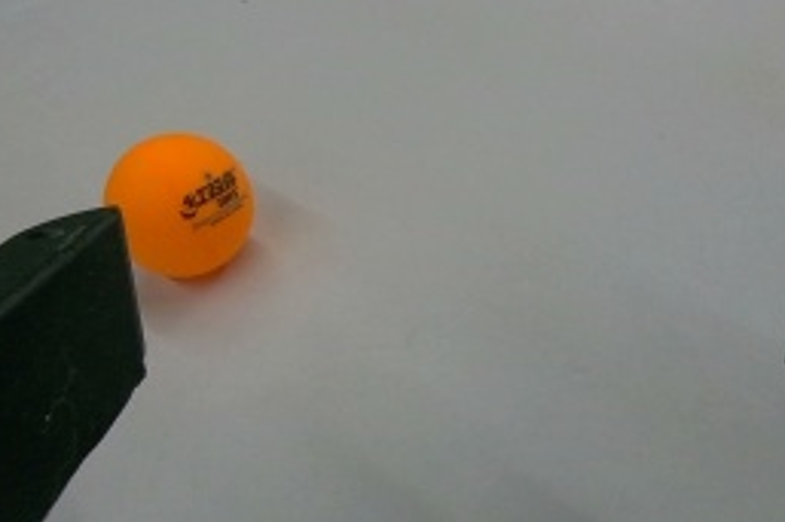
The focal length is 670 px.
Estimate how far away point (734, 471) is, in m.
0.14
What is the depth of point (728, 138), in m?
0.21
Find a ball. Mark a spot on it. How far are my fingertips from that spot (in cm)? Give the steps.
Where the fingertips would meet: at (469, 291), depth ≈ 11.2 cm
Ball: at (178, 187), depth ≈ 17.2 cm
Ahead = object depth - fingertip depth = 17.2 - 11.2 = 6.0 cm
Right of the fingertips ≈ -7.1 cm
Down from the fingertips ≈ -2.3 cm
Straight-line distance = √(ahead² + right² + down²) = √(6.0² + (-7.1)² + (-2.3)²) = 9.6 cm
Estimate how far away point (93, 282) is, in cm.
7.8
